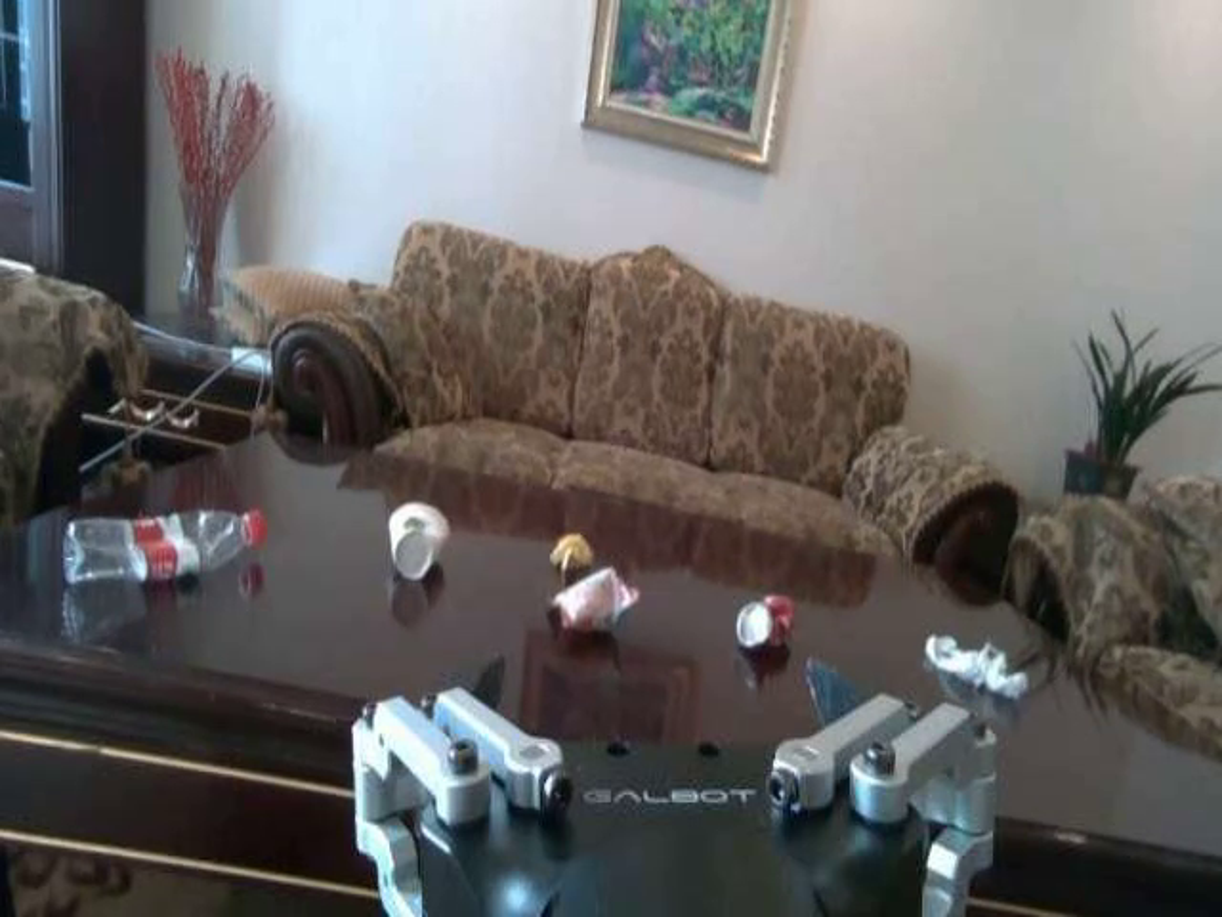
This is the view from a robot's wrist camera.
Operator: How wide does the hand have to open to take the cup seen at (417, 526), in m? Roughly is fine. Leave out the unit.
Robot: 0.08
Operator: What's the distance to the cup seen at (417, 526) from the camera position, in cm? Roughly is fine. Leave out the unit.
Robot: 92
